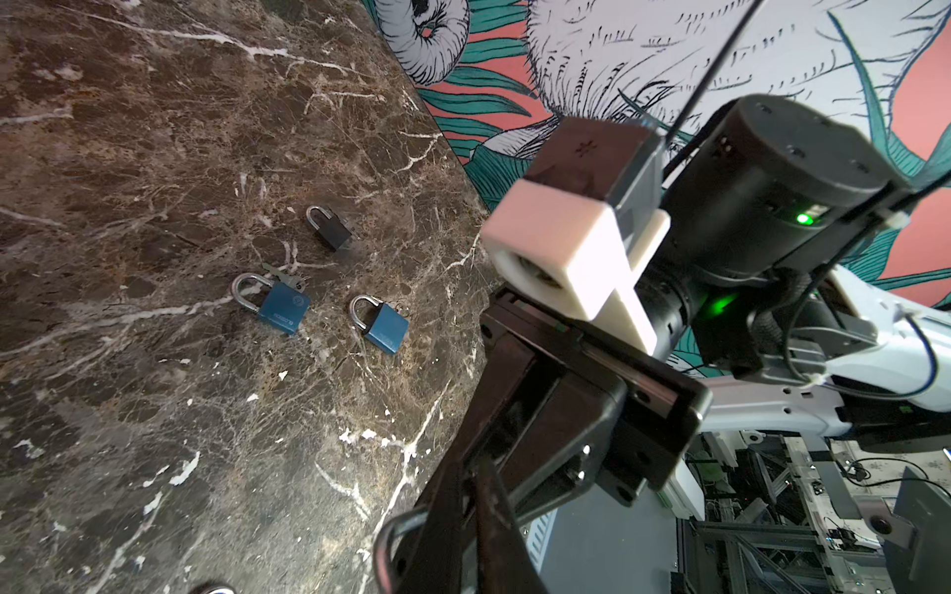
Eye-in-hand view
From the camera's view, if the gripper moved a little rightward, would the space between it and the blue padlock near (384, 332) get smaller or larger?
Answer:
larger
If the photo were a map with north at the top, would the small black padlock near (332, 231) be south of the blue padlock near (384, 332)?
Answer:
no
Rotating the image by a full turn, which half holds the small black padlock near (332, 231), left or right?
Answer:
left
